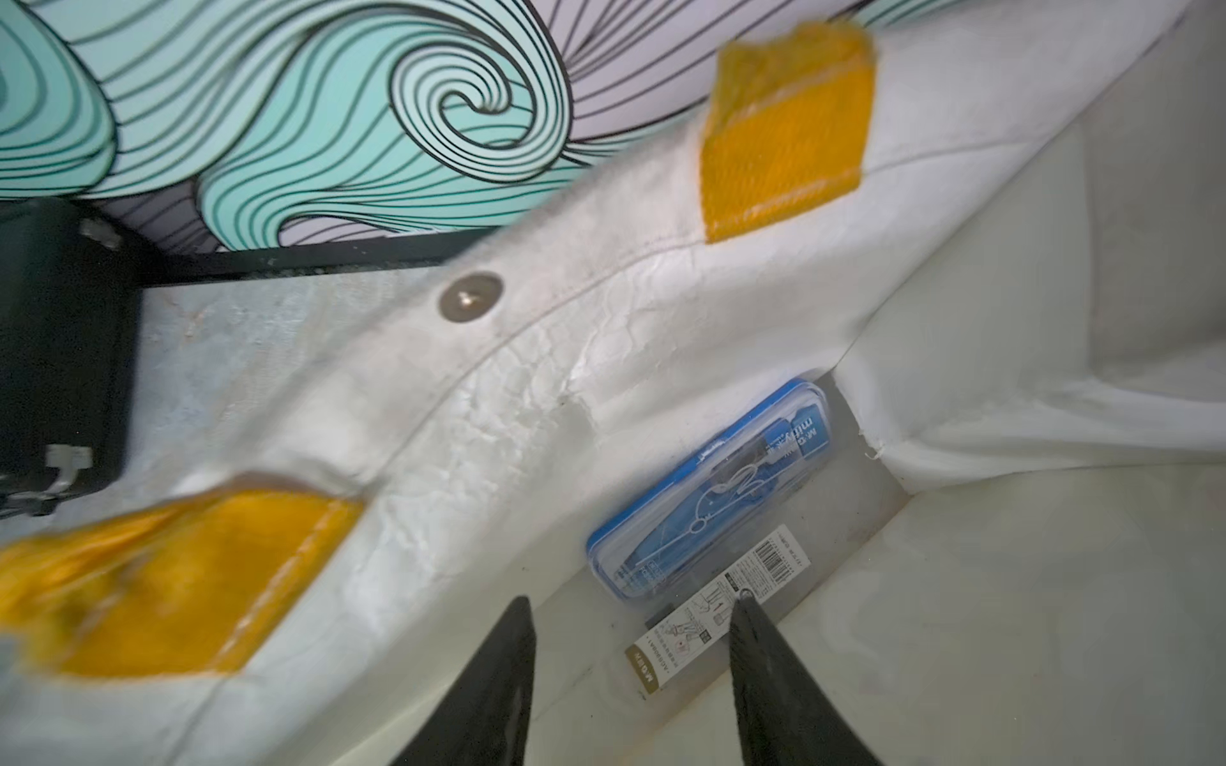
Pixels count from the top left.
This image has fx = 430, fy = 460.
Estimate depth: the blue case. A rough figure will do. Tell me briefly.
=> About 0.23 m from the camera.
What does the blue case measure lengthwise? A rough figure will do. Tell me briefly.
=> Looks like 0.15 m.
